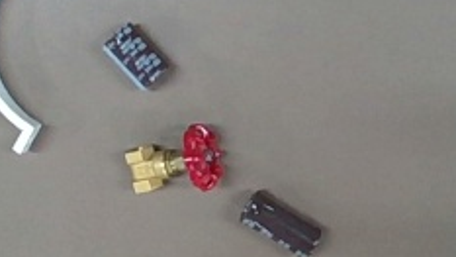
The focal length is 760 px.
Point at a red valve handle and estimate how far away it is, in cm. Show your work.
Position in the image: (204, 167)
Edges: (203, 124), (203, 191)
Size in pixels = 191 - 124 = 67 px
Real size ≈ 5.1 cm
Depth = focal length * real size / size in pixels = 760 * 5.1 / 67 = 57.9 cm
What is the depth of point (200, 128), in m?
0.585
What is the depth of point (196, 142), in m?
0.577
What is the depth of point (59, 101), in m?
0.619
